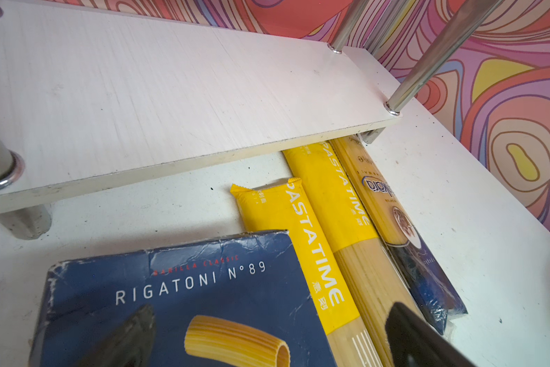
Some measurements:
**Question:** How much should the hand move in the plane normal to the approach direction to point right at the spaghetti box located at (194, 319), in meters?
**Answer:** Shift 0.040 meters left and 0.032 meters down.

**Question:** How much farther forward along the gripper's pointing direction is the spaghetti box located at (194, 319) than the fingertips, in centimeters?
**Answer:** It's 2.3 centimeters.

